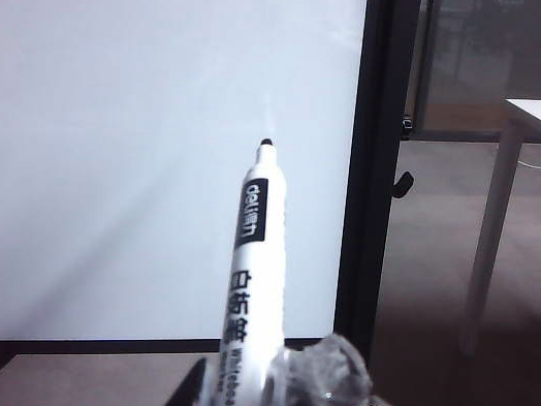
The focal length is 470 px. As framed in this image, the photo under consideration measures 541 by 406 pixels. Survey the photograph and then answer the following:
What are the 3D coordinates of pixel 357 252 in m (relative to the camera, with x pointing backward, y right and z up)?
(-0.428, 0.080, -0.045)

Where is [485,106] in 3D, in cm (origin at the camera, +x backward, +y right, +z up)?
(-286.6, 134.3, 59.9)

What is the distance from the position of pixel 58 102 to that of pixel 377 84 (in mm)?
246

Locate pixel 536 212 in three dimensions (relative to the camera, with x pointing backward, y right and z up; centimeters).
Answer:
(-214.6, 123.6, -4.3)

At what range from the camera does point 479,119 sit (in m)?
2.901

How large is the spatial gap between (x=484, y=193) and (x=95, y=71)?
7.566 ft

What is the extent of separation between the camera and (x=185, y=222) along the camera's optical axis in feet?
1.361

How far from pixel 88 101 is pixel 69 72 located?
24 millimetres

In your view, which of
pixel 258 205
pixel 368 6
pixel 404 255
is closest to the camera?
pixel 258 205

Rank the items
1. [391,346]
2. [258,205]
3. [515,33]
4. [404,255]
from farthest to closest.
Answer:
[515,33]
[404,255]
[391,346]
[258,205]

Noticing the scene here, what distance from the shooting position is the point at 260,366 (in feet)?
0.327

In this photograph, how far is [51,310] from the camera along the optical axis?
447mm

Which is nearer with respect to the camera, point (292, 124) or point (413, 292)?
point (292, 124)

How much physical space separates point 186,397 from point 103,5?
0.324 m

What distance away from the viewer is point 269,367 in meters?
0.096

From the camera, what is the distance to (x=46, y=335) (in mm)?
459

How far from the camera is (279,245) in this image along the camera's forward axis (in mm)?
128

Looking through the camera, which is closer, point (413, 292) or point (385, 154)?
point (385, 154)

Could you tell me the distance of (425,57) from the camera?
2745mm

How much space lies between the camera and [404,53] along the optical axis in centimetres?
34.3

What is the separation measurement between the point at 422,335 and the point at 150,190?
123.1 cm

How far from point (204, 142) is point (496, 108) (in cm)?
293.5

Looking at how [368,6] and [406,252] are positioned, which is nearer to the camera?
[368,6]
